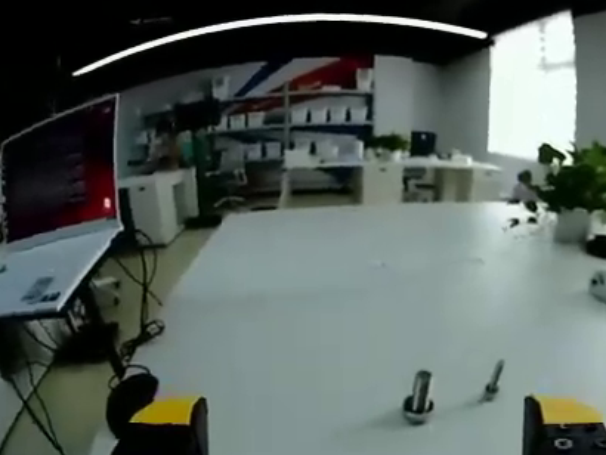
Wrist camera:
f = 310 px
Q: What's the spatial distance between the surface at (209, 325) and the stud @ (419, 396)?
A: Looks like 0.366 meters.
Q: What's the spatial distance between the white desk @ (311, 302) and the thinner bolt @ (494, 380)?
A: Looks like 0.348 meters.
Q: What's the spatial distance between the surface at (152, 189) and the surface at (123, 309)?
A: Looks like 1.476 meters.
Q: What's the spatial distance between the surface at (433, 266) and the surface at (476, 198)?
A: Looks like 3.252 meters.
